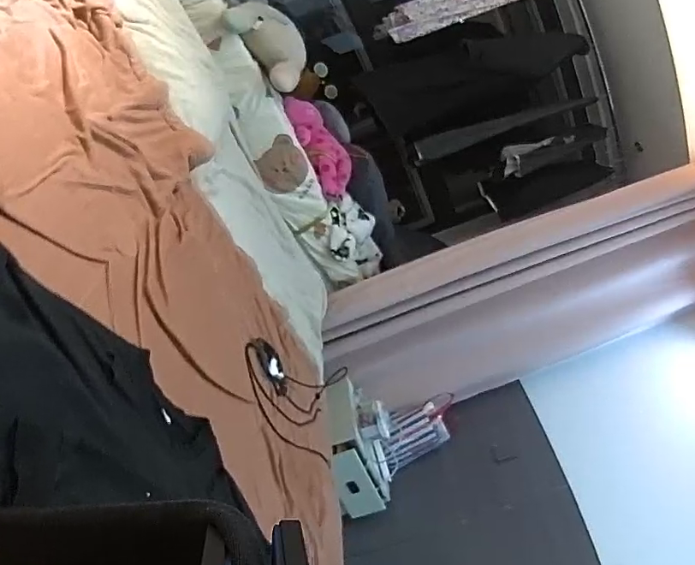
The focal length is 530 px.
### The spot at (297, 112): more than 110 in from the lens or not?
nope

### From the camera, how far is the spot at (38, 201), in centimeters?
52.8 cm

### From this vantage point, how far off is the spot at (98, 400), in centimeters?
45.9 cm

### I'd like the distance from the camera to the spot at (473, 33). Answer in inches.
84.2 in

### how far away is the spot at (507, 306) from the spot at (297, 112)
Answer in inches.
43.4 in

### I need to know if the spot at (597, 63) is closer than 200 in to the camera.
yep

